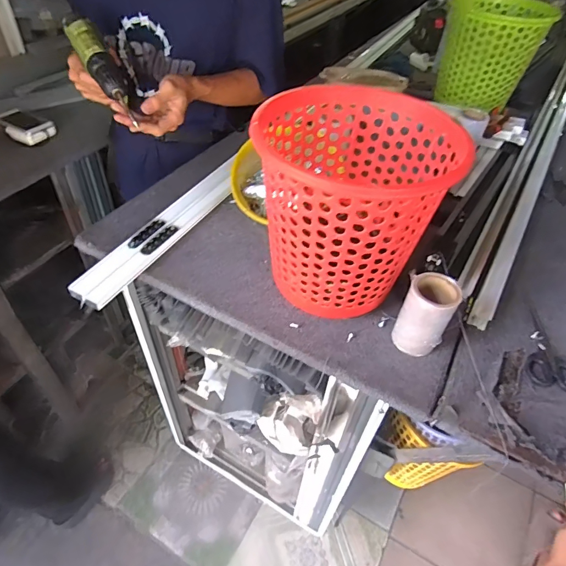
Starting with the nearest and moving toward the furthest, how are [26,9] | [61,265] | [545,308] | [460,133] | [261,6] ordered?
[460,133]
[545,308]
[261,6]
[26,9]
[61,265]

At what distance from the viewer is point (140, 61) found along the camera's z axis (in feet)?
2.72

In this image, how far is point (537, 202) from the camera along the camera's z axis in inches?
31.91

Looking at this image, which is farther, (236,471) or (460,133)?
(236,471)

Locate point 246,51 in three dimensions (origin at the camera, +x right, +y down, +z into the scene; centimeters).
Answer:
(-7.2, -45.4, 80.3)

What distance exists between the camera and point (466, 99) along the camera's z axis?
1038mm

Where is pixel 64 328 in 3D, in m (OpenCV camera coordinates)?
(-0.861, 0.182, 1.582)

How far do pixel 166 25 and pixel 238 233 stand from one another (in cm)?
43.6

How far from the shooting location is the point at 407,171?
22.35 inches

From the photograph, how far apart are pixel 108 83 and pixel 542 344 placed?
0.78 m

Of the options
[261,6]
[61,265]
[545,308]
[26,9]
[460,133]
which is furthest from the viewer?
[61,265]

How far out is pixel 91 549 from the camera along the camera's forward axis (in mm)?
1230

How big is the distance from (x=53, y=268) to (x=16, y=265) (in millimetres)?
243

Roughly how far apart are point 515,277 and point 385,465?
41.5 cm

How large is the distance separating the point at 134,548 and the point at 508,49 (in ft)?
5.56

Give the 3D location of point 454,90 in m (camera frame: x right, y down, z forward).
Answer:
(0.436, -0.489, 1.044)

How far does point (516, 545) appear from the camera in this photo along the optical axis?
1.25 metres

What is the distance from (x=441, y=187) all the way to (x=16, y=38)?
1413 mm

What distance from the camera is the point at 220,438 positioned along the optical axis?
4.141ft

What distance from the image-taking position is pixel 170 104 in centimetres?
67.2

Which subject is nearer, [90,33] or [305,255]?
[305,255]

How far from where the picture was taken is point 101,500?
132.5 centimetres

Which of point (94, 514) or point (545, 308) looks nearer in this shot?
point (545, 308)
